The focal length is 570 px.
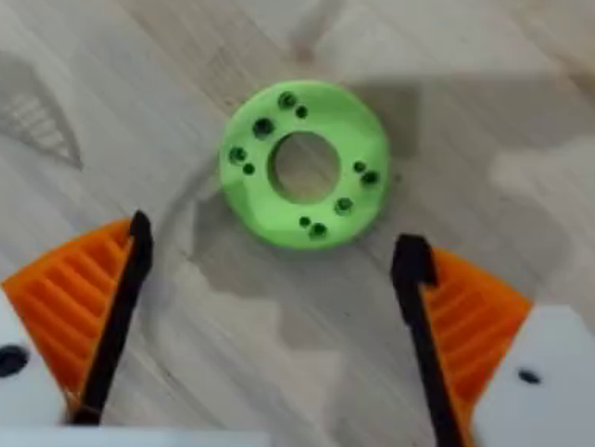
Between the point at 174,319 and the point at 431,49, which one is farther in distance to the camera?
the point at 174,319

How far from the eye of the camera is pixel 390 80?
0.298 meters

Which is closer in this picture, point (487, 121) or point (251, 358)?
point (487, 121)

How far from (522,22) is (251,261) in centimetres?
18.6

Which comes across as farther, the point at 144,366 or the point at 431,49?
the point at 144,366

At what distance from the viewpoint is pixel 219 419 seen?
1.141 ft

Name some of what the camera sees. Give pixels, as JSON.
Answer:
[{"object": "bright green flat ring", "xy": [304, 163]}]

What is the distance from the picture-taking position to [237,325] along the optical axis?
33.4 centimetres

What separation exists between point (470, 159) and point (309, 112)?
88 mm

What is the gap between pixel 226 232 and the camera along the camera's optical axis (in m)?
0.322

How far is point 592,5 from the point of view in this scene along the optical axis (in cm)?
28.4

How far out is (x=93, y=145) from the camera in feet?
1.047

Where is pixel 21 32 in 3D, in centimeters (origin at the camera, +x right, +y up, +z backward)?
(-15.4, 10.7, -30.9)

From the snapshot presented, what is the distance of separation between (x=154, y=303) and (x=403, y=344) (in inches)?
5.72

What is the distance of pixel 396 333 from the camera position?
0.325 m

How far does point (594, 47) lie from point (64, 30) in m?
0.274

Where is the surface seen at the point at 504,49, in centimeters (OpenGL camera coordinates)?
(10.3, 8.7, -29.1)

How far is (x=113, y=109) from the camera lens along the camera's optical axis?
0.314 metres
